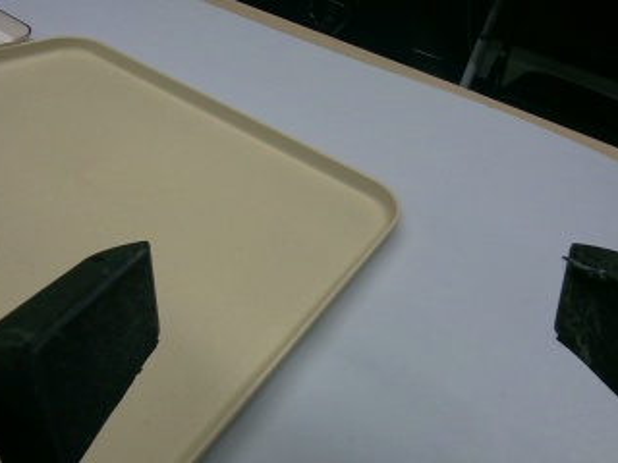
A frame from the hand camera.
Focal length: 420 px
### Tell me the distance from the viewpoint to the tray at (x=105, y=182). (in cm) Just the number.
28.5

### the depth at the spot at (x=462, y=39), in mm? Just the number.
1856

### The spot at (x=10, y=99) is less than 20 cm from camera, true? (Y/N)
N

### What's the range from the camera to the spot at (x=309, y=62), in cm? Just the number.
48.8

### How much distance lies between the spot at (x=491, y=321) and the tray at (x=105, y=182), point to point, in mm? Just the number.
263

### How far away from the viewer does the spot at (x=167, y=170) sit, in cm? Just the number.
30.3

